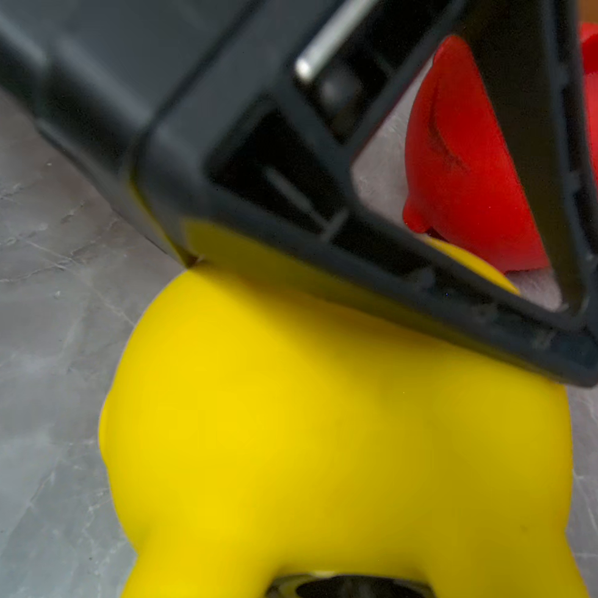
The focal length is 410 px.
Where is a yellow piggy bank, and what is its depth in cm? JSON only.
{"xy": [318, 443], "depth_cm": 7.2}
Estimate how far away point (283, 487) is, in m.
0.071
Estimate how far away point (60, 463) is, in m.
0.153
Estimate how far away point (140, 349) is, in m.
0.080
